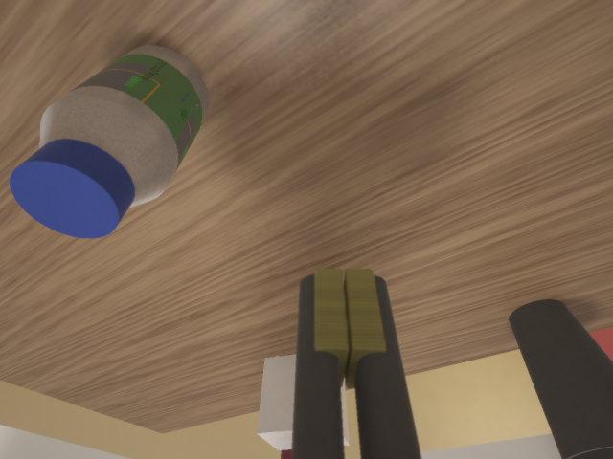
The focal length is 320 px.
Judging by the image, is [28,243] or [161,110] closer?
[161,110]

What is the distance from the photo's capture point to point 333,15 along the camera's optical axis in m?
0.143

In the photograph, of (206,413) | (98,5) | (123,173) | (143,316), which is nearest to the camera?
(123,173)

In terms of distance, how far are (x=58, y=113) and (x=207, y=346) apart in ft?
0.963

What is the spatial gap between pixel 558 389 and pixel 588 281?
0.093m

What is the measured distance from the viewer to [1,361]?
1.233 ft

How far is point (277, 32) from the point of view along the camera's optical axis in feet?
0.484

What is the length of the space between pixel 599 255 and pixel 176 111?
304 mm

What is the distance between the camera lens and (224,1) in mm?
140

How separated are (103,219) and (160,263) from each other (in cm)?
16.3

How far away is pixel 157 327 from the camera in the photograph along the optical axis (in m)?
0.321

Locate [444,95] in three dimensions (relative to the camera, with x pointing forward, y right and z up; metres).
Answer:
(0.166, 0.071, 0.069)

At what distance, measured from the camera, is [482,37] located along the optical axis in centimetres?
14.8

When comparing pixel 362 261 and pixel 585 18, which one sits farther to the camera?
pixel 362 261

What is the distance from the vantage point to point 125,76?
0.121 m

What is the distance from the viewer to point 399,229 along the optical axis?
229 millimetres

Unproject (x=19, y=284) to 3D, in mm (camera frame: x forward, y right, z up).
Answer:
(276, -244, -47)
